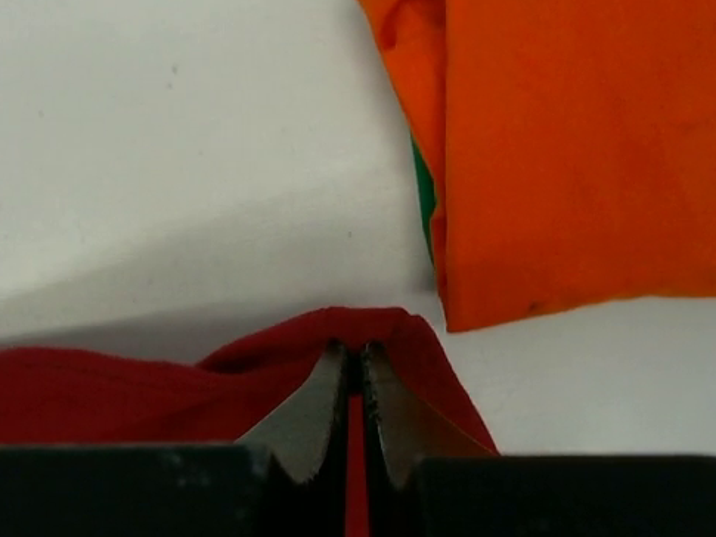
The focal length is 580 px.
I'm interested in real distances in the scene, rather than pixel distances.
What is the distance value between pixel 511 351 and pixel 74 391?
0.710 feet

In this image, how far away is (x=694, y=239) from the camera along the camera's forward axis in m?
0.25

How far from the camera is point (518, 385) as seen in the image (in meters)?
0.31

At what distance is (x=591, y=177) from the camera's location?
9.86 inches

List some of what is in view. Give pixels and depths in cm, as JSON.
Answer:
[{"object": "orange shirt", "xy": [617, 108], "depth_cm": 25.0}]

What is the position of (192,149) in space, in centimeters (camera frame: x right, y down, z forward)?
(-8.5, -6.1, 29.8)

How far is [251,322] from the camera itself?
0.30 meters

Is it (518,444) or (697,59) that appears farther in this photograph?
(518,444)

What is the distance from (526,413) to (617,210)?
12.4 centimetres

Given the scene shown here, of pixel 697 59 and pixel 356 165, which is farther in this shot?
pixel 356 165

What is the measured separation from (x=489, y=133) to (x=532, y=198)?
0.03 metres

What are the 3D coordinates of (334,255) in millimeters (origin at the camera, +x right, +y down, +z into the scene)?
(-12, -7, 304)

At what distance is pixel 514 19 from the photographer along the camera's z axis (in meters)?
0.24

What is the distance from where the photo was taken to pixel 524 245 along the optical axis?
9.88 inches

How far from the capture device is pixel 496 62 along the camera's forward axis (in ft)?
0.80

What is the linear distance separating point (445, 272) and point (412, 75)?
3.58 inches

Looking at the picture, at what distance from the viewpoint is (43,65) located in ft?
0.96
